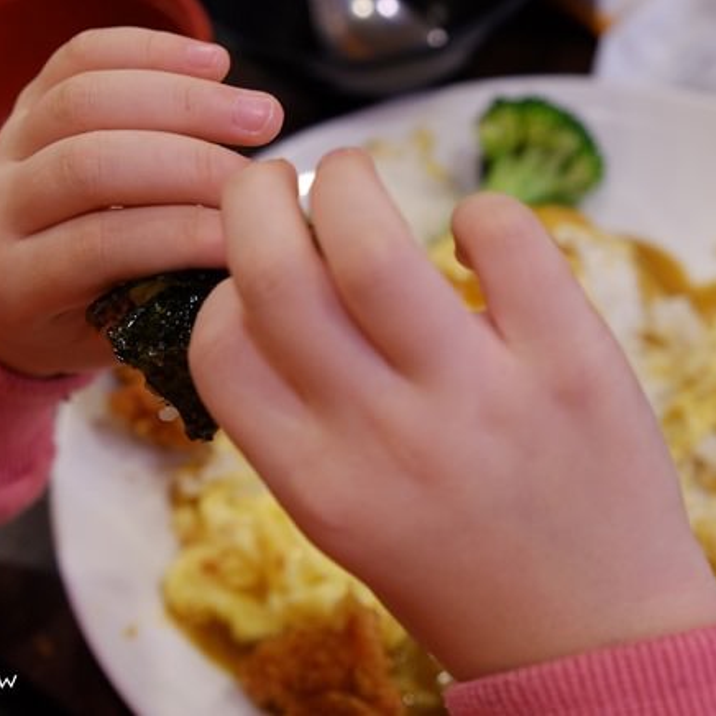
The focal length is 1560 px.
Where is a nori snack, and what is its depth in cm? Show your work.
Position in the image: (160, 335)
Opposite edges: (142, 279), (194, 439)
Size in the image = √((194 - 142)² + (439 - 279)²) = 168 px
Physical size ≈ 2.5 cm
Depth = focal length × physical size / size in the image = 1560 × 2.5 / 168 = 23.2 cm
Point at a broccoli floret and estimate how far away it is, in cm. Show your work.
Position in the image: (537, 151)
Opposite edges: (480, 122), (598, 183)
Size in the image = √((598 - 480)² + (183 - 122)²) = 133 px
Physical size ≈ 3.5 cm
Depth = focal length × physical size / size in the image = 1560 × 3.5 / 133 = 41.1 cm
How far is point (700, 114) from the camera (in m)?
0.405
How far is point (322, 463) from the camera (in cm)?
21.4
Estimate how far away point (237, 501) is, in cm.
35.6
